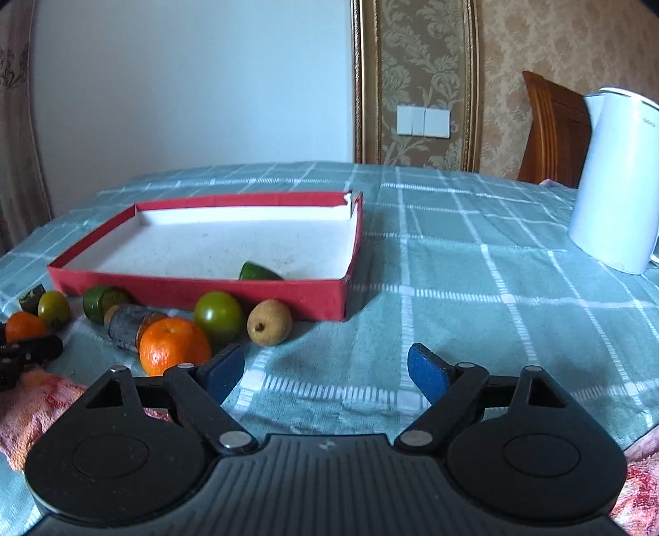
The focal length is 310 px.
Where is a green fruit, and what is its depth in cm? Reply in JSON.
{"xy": [218, 313], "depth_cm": 18.0}
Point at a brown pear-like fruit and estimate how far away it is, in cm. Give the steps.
Location: (271, 320)
Endpoints: (269, 299), (269, 346)
Span in pixels = 346 − 299 = 47 px
True span ≈ 2.9 cm
Depth = focal length × true span / span in pixels = 310 × 2.9 / 47 = 19.1 cm
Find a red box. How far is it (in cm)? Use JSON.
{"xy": [170, 252], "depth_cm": 30.9}
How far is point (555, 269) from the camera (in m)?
0.27
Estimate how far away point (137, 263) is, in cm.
29.0
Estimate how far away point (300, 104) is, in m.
0.84
